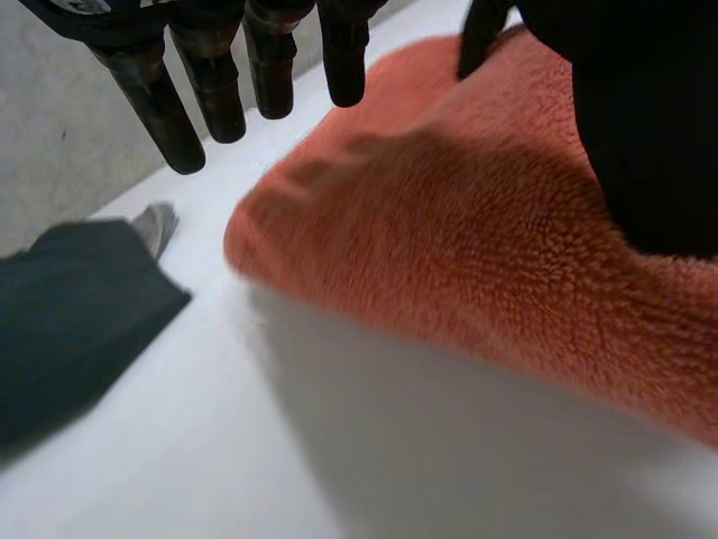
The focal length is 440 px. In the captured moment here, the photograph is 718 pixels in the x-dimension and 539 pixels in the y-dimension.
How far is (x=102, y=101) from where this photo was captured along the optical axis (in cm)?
57.5

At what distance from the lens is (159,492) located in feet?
0.55

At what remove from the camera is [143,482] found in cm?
17.6

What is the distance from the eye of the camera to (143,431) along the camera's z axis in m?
0.20

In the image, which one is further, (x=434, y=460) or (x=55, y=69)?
(x=55, y=69)

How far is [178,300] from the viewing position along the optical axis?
0.871 ft

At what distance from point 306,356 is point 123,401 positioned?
0.10 metres

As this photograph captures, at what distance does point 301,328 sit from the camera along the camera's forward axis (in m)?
0.21

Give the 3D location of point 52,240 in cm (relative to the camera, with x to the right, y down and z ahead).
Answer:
(-25.2, -2.7, 35.8)

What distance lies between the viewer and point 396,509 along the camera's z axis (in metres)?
0.13

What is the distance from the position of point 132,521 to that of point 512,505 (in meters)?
0.14

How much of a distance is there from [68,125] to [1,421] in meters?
0.49

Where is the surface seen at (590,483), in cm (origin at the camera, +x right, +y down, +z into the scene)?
(6.2, 5.7, 11.7)

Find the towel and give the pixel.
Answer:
(482, 257)

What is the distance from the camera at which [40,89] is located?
0.54 metres

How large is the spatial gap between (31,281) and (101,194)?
37.6 centimetres

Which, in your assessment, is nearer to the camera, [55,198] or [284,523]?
[284,523]

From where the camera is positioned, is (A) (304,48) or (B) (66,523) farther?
(A) (304,48)
